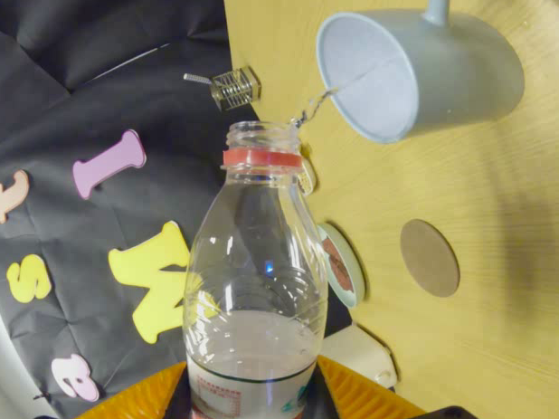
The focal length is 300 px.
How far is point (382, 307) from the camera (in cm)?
56.6
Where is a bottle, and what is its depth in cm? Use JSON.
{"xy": [255, 284], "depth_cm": 10.6}
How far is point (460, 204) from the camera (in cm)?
24.2
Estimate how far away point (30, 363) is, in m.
0.988
